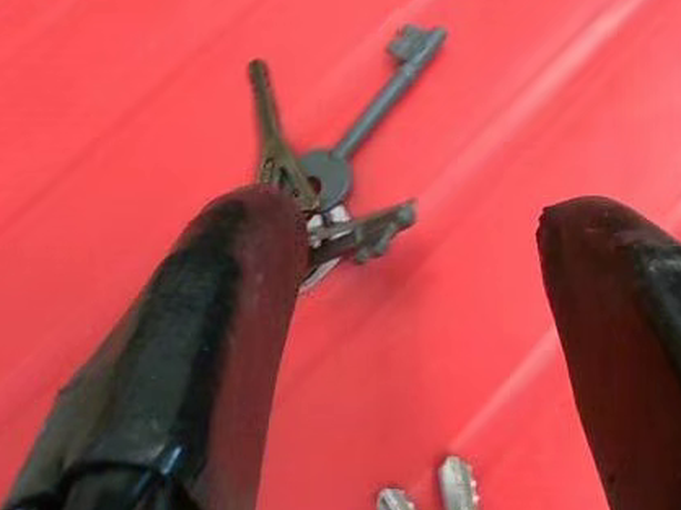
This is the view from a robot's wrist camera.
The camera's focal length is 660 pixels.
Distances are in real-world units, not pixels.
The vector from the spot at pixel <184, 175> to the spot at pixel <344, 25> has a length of 6.7 centimeters.
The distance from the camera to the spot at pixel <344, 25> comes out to 20.0 centimeters.
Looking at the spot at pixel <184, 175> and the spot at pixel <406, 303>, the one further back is the spot at pixel <184, 175>.
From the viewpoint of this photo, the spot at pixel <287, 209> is 9.8 centimeters away.
